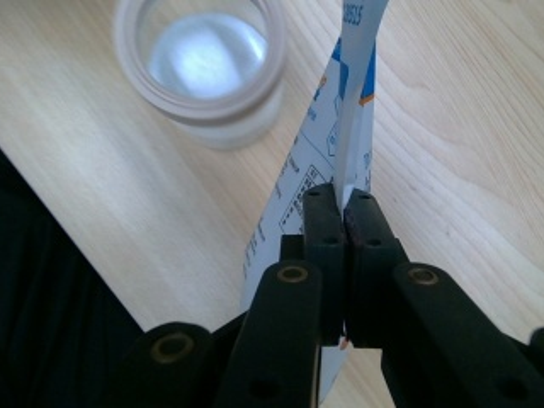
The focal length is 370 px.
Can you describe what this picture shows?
A black gripper is holding a printed packet above a light wooden surface, with an open, clear container standing nearby.
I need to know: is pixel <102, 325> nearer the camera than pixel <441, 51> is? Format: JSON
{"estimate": false}
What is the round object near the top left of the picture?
It is an open, see-through jar or cup.
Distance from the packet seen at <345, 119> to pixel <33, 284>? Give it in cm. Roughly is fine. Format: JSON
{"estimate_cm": 30}
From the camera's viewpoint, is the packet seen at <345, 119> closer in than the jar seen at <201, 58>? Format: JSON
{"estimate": true}
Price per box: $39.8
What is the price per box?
$39.8
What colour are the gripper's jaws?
The gripper's jaws are black.
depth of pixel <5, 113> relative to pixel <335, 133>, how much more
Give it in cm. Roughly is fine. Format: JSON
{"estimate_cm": 15}
